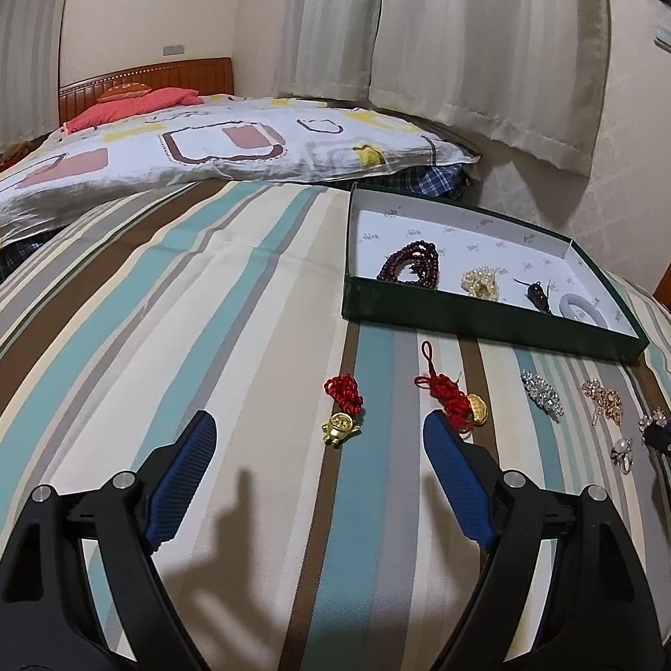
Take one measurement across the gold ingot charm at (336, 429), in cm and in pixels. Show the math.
Physical size ~ 1.8 cm
Edges: (323, 440), (352, 417)
Apparent size = sqrt((352 - 323)**2 + (440 - 417)**2) = 37 px
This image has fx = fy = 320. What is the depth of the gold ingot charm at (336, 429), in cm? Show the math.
Depth = focal length * physical size / apparent size = 320 * 1.8 / 37 = 15.6 cm
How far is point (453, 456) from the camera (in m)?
0.086
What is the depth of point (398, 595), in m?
0.096
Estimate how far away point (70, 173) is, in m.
0.364
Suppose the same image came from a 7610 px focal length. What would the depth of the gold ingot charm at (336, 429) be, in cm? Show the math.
Depth = focal length * physical size / apparent size = 7610 * 1.8 / 37 = 370.2 cm
